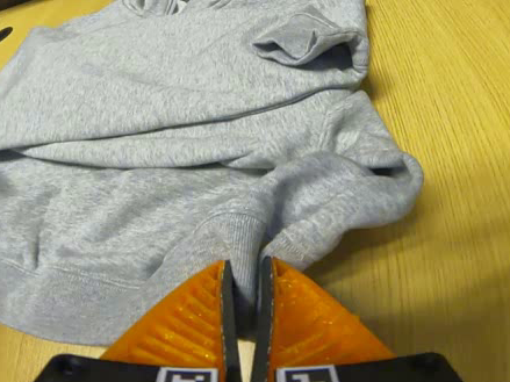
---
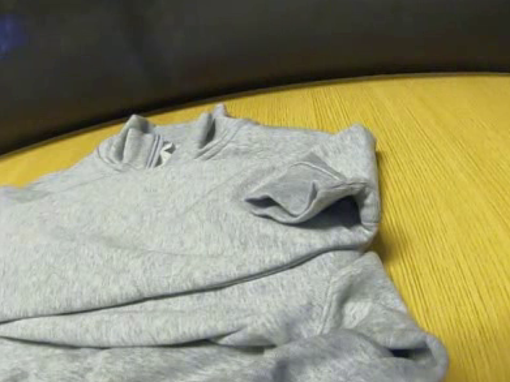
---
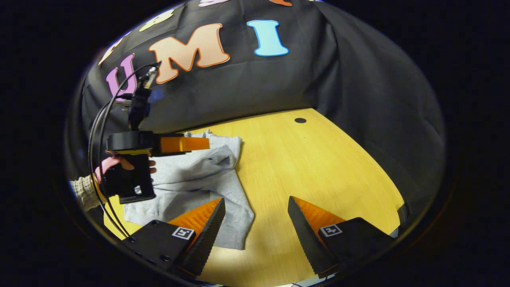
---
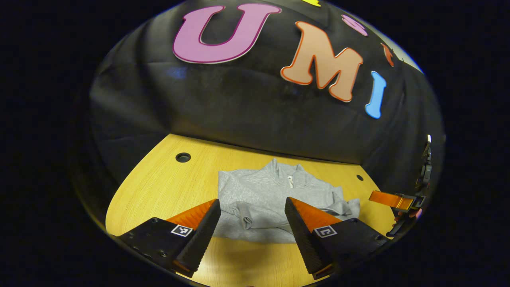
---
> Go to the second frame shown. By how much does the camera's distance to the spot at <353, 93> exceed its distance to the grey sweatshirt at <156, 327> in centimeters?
29.5 centimeters
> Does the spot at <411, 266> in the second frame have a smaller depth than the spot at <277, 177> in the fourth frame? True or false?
true
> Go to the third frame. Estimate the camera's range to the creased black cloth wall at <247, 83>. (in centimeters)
52.3 centimeters
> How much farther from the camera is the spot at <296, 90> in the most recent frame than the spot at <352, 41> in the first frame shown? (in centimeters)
12.2 centimeters
